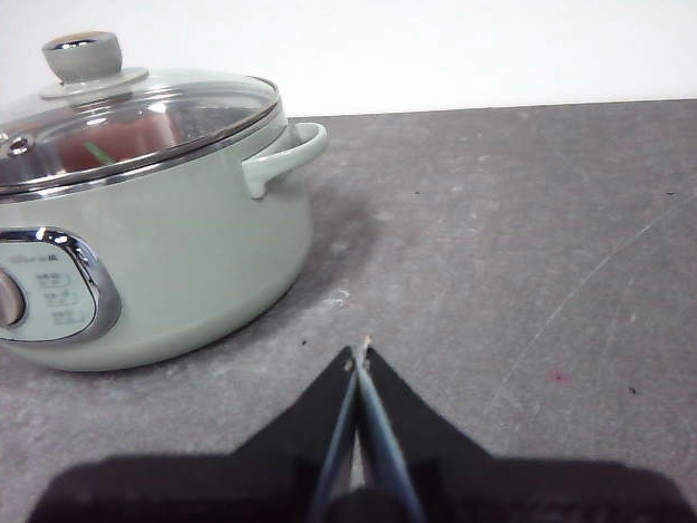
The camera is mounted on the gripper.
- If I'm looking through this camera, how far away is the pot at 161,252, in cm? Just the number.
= 28.5
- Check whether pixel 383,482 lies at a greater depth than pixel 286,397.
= no
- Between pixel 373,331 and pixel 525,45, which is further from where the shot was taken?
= pixel 525,45
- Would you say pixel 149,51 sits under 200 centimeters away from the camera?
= yes
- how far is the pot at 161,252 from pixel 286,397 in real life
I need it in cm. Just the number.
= 11.1
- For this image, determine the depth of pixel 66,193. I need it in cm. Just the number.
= 25.7
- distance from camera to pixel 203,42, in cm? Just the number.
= 81.6
